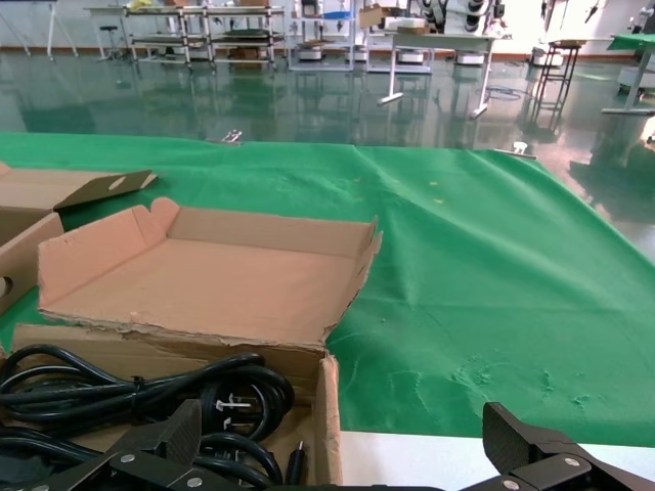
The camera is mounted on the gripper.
<question>Range to the point at x=269, y=421?</question>
<answer>~23.8 centimetres</answer>
<question>How far are the point at x=404, y=380 and the point at x=218, y=30 from each other?</question>
<answer>~557.9 centimetres</answer>
<question>Tell me the distance from the viewpoint to the point at x=253, y=441.</question>
<answer>~21.5 centimetres</answer>
<question>Could you estimate how far the point at x=404, y=380 is from the camera?</question>
<answer>~28.3 centimetres</answer>
<question>Distance of the point at x=350, y=193 from camera < 97 centimetres?</question>
<answer>Yes</answer>
